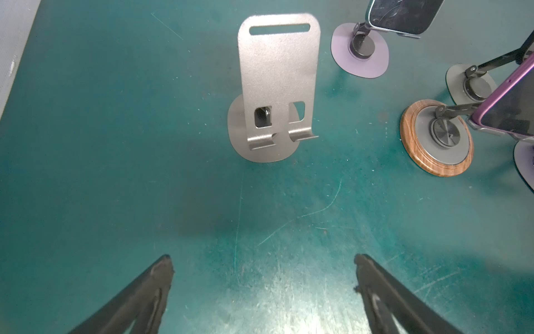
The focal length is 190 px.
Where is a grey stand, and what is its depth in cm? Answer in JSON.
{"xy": [279, 58], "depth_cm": 13.0}
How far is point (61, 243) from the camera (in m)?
0.162
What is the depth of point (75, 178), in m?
0.176
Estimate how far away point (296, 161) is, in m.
0.206
